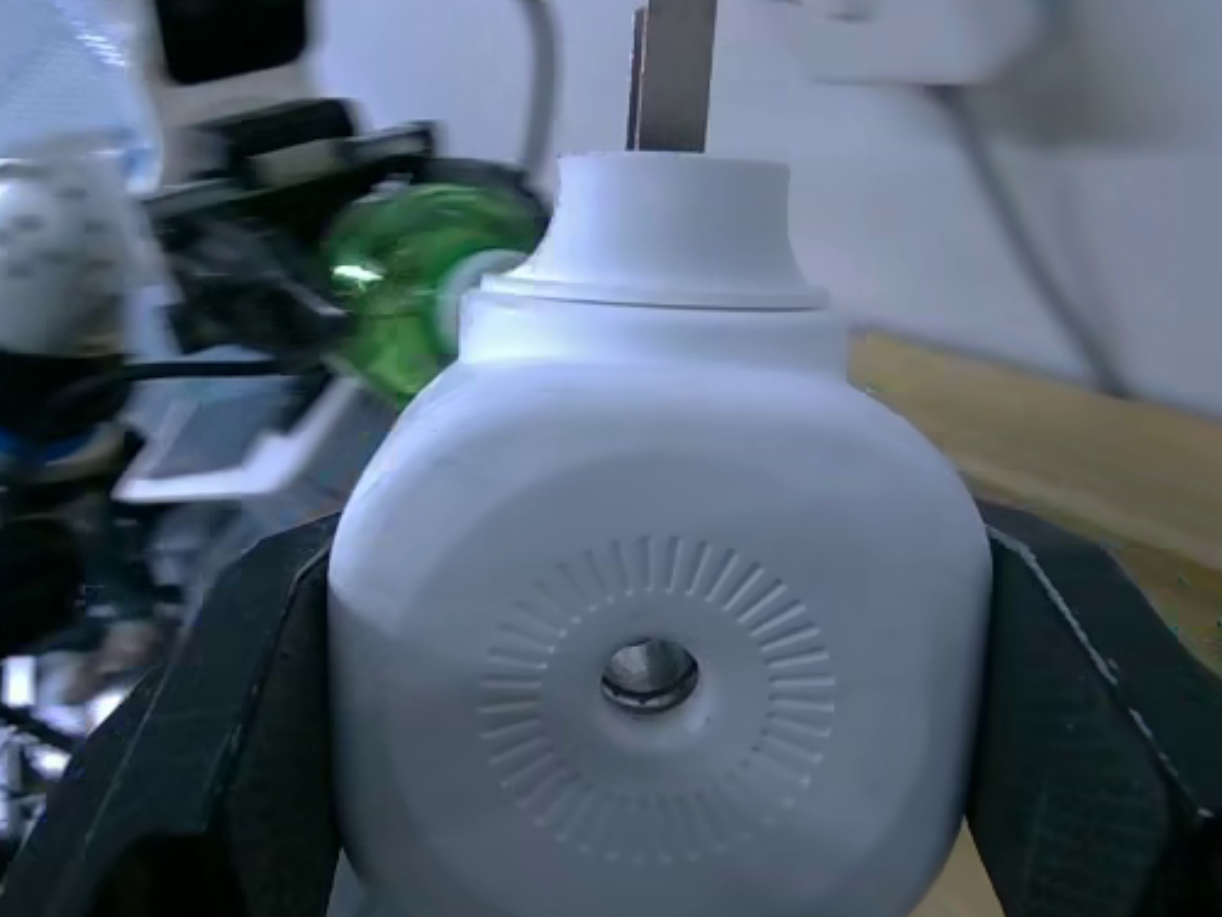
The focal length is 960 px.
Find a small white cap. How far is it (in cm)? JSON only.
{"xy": [654, 225], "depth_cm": 7.8}
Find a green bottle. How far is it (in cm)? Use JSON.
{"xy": [410, 247], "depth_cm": 16.7}
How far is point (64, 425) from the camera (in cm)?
32.6
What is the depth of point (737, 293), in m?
0.079
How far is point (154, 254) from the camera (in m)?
0.217
